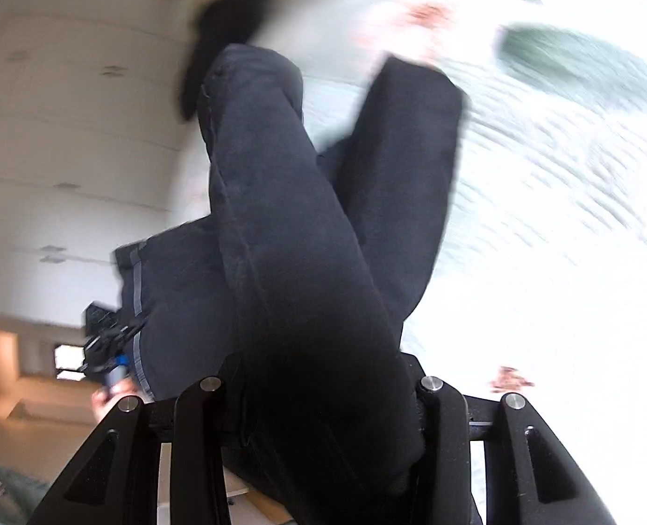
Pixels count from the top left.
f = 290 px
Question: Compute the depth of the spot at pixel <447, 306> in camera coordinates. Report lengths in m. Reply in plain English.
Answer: From the viewpoint of this photo, the spot at pixel <447, 306> is 0.195 metres away.

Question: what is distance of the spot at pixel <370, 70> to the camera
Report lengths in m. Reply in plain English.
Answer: The camera sees the spot at pixel <370, 70> at a depth of 0.249 metres.

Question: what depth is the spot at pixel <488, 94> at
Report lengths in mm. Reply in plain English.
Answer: Seen from the camera, the spot at pixel <488, 94> lies at a depth of 163 millimetres.

